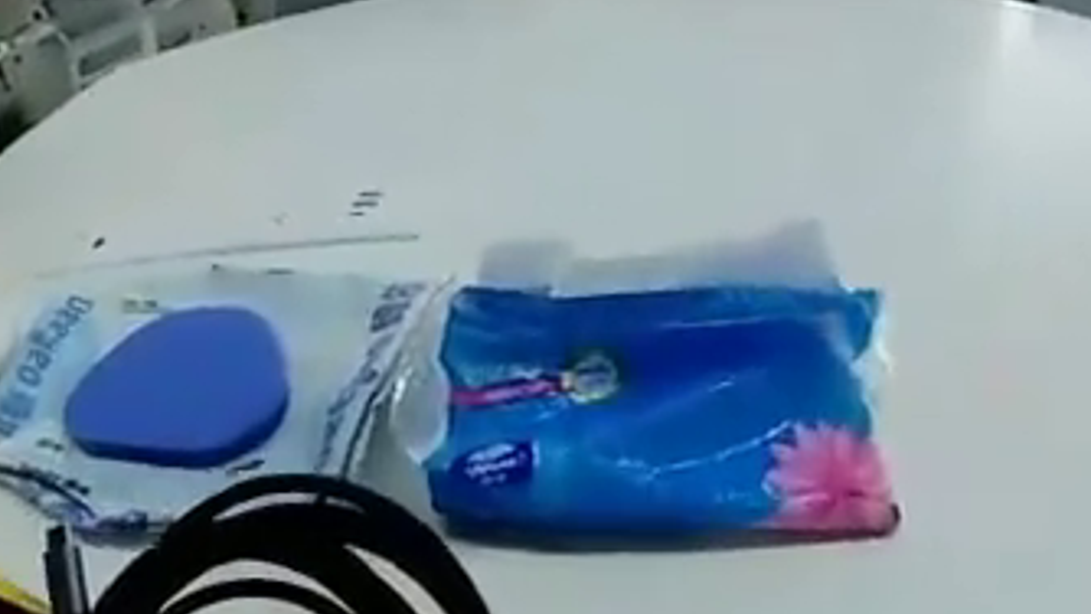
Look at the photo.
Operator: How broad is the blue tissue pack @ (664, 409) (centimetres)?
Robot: 6.7
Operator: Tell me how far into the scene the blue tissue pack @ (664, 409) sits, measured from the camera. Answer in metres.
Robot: 0.184
